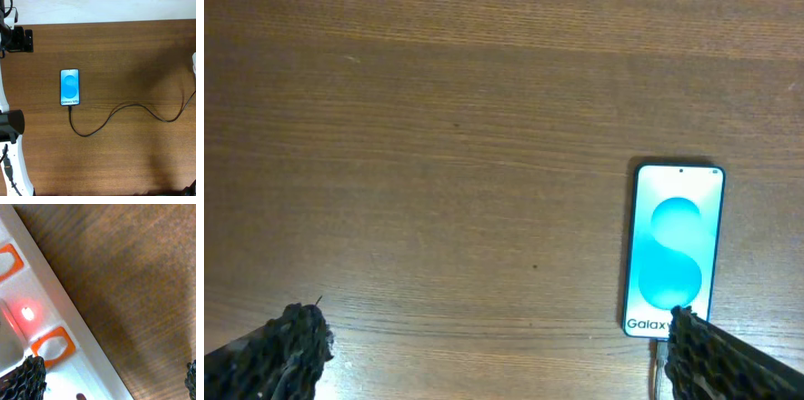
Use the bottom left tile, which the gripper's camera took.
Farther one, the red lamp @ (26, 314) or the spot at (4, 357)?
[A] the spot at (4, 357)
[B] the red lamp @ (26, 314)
B

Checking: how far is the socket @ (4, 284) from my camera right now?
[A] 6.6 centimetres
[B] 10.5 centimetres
B

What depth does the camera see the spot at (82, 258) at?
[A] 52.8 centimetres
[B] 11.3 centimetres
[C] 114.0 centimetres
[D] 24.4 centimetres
B

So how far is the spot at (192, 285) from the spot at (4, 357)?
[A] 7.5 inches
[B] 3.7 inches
B

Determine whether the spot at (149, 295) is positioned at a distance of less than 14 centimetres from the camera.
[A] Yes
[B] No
A

